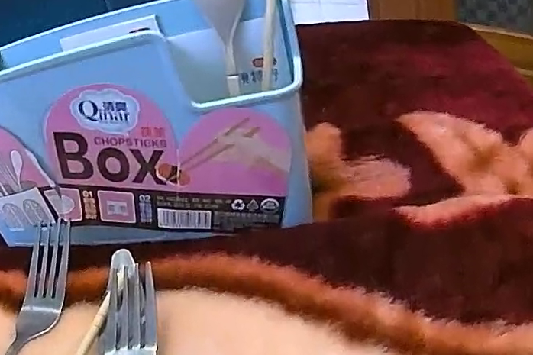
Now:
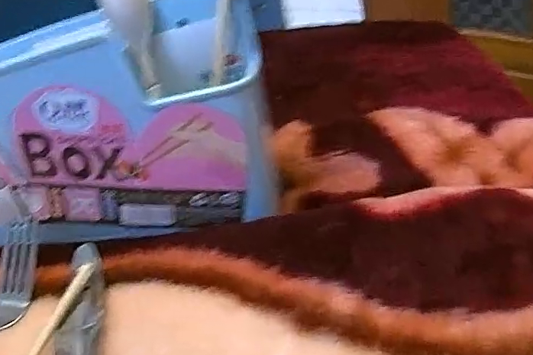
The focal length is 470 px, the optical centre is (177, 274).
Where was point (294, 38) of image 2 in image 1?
[320, 36]
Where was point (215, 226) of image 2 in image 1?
[254, 231]
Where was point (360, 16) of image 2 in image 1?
[365, 11]
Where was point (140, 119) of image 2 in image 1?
[184, 122]
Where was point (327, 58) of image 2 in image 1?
[350, 58]
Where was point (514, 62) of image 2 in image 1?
[518, 59]
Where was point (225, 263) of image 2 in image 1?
[268, 271]
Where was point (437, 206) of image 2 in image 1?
[474, 216]
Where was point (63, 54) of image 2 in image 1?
[106, 53]
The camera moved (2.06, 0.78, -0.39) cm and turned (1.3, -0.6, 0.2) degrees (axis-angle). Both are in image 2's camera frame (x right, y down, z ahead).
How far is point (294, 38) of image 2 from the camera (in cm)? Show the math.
Same point in image 1: (320, 36)
Lens distortion: too large to triangulate
Depth ≈ 40.5 cm
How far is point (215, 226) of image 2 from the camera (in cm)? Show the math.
Same point in image 1: (254, 231)
Lens distortion: small
Without the rotation = (254, 231) rotated by (-1.3, 0.6, -0.2) degrees = (259, 241)
Parallax in x = 259 - 215 = 44 px
Pixels from centre = 259 - 177 = 82 px
Depth = (focal length · move right - pixels from centre · move ahead) / parallax = (470 · 2.06 - 82 · (-0.39)) / 44 = (968.2 - (-31.98)) / 44 = 1000.18 / 44 = 22.7 cm
